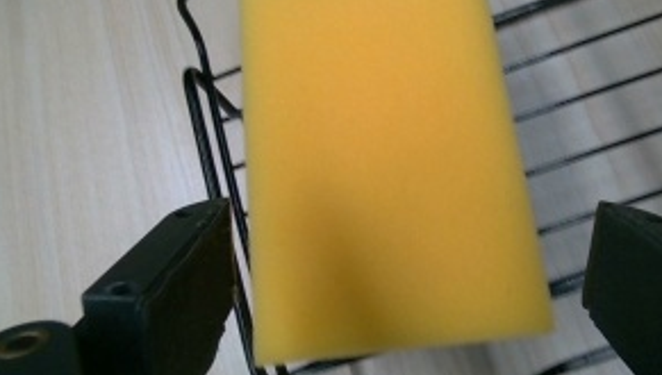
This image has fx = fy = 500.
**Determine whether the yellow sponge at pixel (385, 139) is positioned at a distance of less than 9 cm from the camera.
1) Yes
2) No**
2

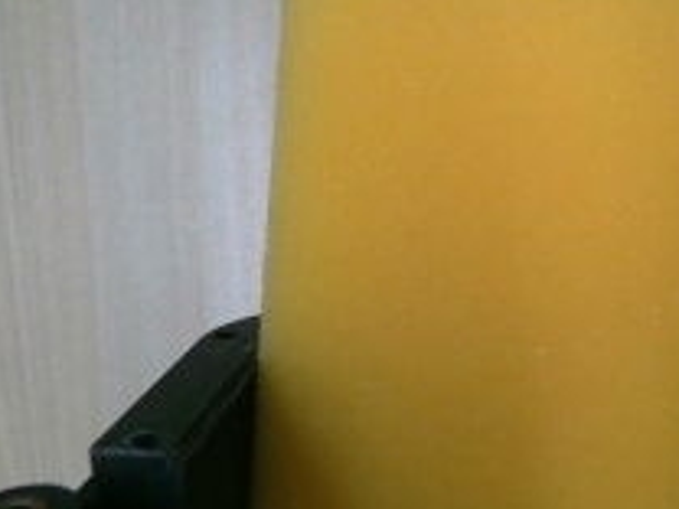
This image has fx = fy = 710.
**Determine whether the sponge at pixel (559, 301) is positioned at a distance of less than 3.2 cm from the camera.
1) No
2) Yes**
1

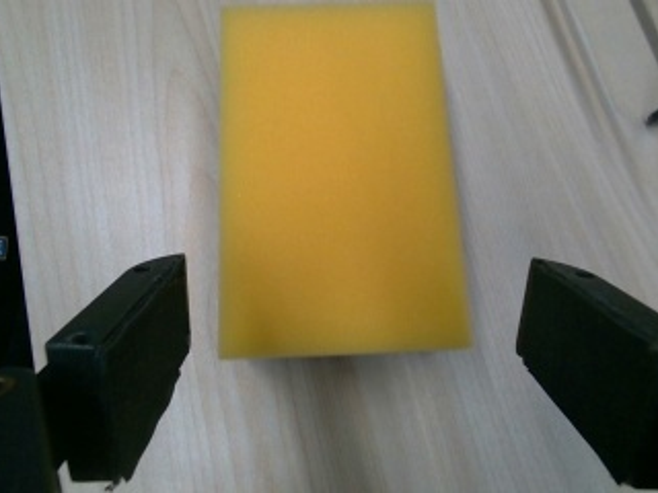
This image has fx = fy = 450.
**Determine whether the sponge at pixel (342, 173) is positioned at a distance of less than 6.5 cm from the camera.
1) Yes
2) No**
2

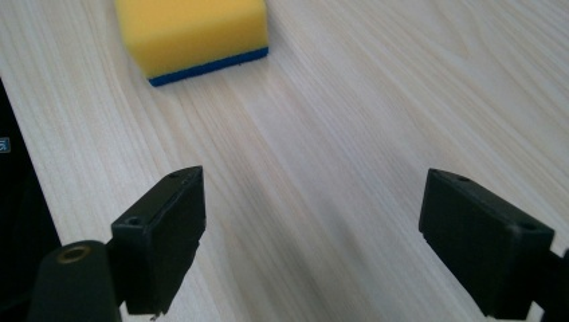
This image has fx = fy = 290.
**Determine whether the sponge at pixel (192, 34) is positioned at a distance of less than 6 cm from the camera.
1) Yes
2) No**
2

